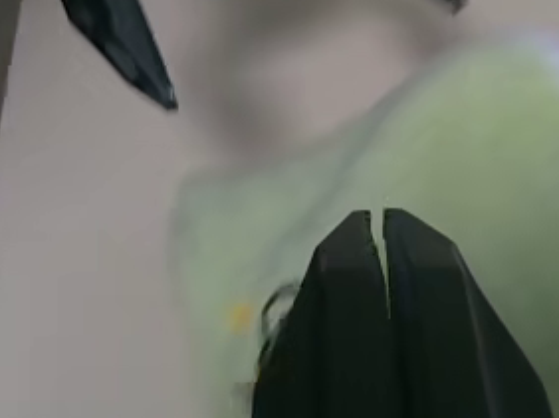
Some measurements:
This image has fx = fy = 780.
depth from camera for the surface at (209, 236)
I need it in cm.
23.9 centimetres from the camera.
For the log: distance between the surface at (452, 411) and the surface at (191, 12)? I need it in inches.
11.0 inches or so.
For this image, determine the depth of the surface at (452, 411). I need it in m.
Estimated at 0.082 metres.
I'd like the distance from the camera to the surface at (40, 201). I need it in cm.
About 27.3 centimetres.
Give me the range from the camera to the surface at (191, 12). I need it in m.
Somewhere near 0.334 metres.
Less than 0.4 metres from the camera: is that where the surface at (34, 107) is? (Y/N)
Y.
